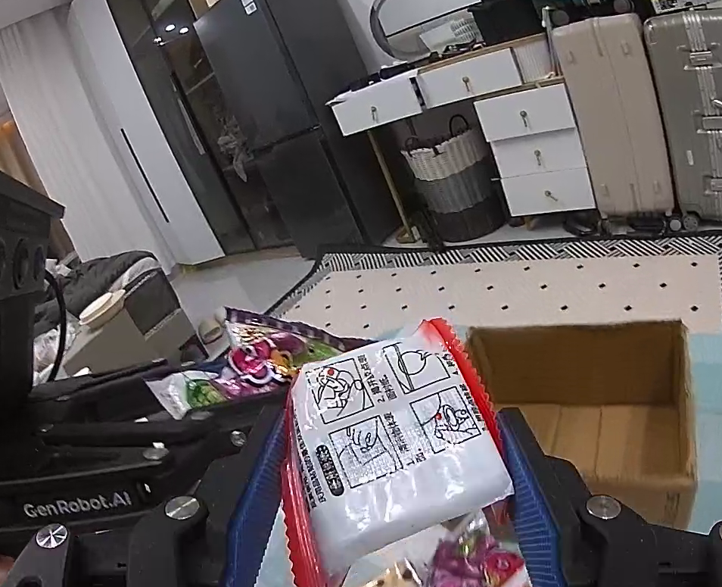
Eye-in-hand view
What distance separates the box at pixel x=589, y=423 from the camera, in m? That's 0.382 m.
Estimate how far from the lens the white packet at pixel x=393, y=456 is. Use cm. 10.0 cm, roughly.
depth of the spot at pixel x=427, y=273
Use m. Around 1.853 m.
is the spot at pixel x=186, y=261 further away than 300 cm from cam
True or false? true
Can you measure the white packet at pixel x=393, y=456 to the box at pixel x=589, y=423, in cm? About 35.8 cm.
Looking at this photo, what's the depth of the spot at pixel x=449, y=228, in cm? Around 200.1 cm.
